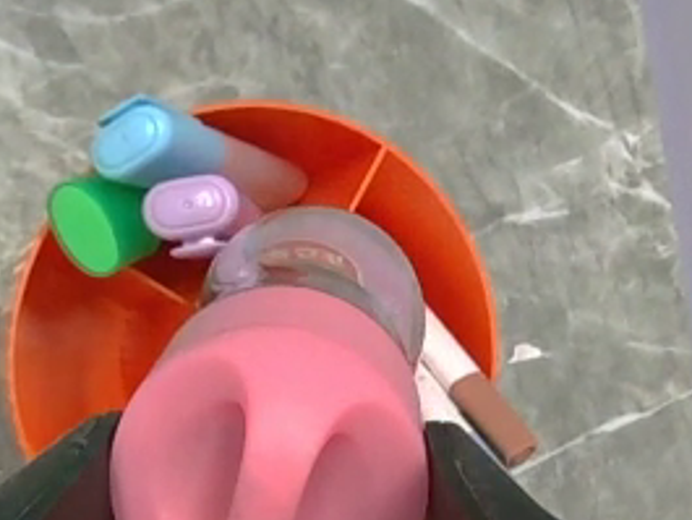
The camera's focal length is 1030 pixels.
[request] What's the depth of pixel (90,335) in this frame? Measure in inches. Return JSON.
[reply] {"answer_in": 12.0}
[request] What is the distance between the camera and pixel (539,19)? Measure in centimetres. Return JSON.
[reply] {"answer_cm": 45.8}
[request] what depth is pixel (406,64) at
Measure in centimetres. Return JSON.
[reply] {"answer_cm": 43.0}
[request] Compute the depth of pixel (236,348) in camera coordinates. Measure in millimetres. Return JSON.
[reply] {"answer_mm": 125}
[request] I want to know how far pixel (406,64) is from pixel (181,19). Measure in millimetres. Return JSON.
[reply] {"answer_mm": 95}
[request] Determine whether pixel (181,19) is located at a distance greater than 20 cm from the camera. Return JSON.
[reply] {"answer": true}
